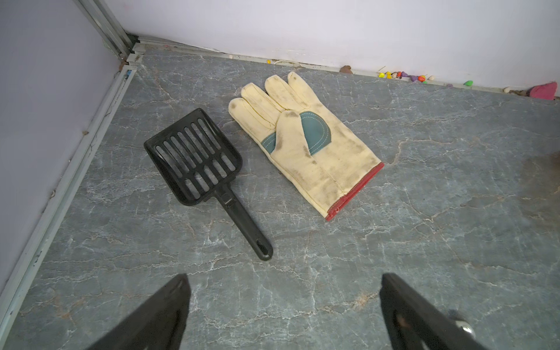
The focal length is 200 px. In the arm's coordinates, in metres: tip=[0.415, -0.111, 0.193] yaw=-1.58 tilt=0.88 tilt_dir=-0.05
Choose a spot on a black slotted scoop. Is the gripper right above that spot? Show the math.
Black slotted scoop: pixel (197, 159)
Going straight down, the gripper lands at: (275, 270)
Offset right in the picture: about -0.123 m
Offset up in the picture: about 0.148 m
Picture right, in the arm's axes = (cos(yaw), sin(yaw)) = (cos(-1.58), sin(-1.58)) = (-0.009, -1.000)
Picture up, in the arm's axes = (-sin(yaw), cos(yaw)) = (1.000, -0.009)
Move = offset right * picture right + offset up * picture up = -0.123 * (-0.009, -1.000) + 0.148 * (1.000, -0.009) = (0.149, 0.122) m
Target = tip + move = (0.415, -0.111) + (0.149, 0.122) = (0.564, 0.011) m
Distance to move = sqrt(0.149^2 + 0.122^2) = 0.193 m
Lined up (within 0.02 m)? 0.193 >= 0.02, so no
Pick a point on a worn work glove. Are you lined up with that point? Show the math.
Worn work glove: pixel (329, 164)
Going straight down, the gripper lands at: (275, 270)
Offset right in the picture: about 0.083 m
Offset up in the picture: about 0.140 m
Picture right, in the arm's axes = (cos(yaw), sin(yaw)) = (cos(-1.58), sin(-1.58)) = (-0.009, -1.000)
Picture up, in the arm's axes = (-sin(yaw), cos(yaw)) = (1.000, -0.009)
Move = offset right * picture right + offset up * picture up = 0.083 * (-0.009, -1.000) + 0.140 * (1.000, -0.009) = (0.139, -0.084) m
Target = tip + move = (0.415, -0.111) + (0.139, -0.084) = (0.554, -0.195) m
Distance to move = sqrt(0.139^2 + (-0.084)^2) = 0.162 m
Lined up (within 0.02 m)? 0.162 >= 0.02, so no
